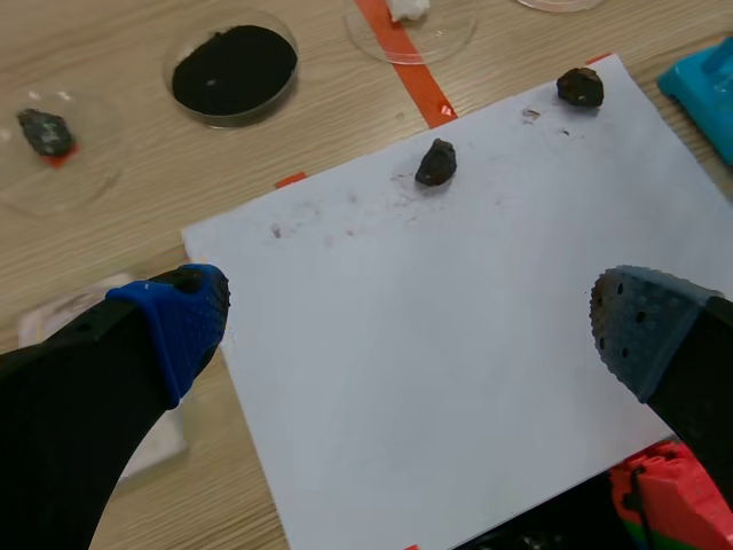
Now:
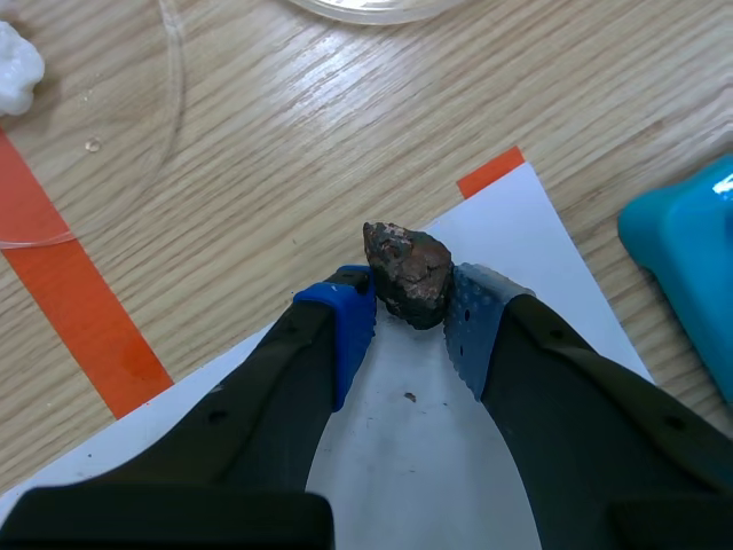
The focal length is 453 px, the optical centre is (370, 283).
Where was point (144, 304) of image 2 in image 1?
[449, 88]
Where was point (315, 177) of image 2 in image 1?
[527, 54]
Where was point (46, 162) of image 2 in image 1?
[418, 38]
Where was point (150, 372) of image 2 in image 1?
[448, 113]
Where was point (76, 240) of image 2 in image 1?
[424, 64]
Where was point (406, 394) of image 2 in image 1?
[563, 131]
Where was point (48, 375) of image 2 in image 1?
[403, 109]
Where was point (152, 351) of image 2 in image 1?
[450, 105]
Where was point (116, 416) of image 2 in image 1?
[430, 127]
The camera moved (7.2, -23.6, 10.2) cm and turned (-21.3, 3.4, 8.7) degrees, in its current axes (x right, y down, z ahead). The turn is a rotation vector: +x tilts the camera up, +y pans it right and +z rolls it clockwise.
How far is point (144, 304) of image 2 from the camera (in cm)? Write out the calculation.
In image 1: (449, 88)
Lens distortion: small
With the camera's turn undone = (449, 88) rotated by (21.3, -3.4, -8.7) degrees = (386, -172)
Disparity in y = -172 - 304 = -476 px
Pixels from centre = -172 - 283 = -455 px
Depth = (focal length · move down - pixels from centre · move ahead) / disparity = (453 · (-23.6) - (-455) · 10.2) / (-476) = (-10690.8 - (-4641)) / (-476) = -6049.8 / (-476) = 12.7 cm
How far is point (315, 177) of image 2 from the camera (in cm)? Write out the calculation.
In image 1: (527, 54)
Lens distortion: small
With the camera's turn undone = (527, 54) rotated by (21.3, -3.4, -8.7) degrees = (482, -243)
Disparity in y = -243 - 177 = -420 px
Pixels from centre = -243 - 283 = -526 px
Depth = (focal length · move down - pixels from centre · move ahead) / disparity = (453 · (-23.6) - (-526) · 10.2) / (-420) = (-10690.8 - (-5365.2)) / (-420) = -5325.6 / (-420) = 12.7 cm
